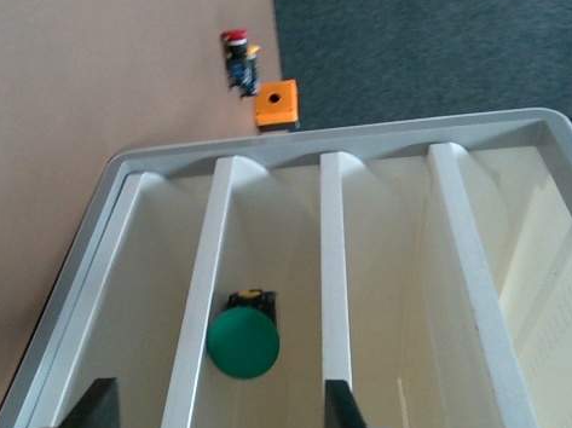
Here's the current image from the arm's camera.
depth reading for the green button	241 millimetres
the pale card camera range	no pale card in view
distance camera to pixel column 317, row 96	1868 millimetres
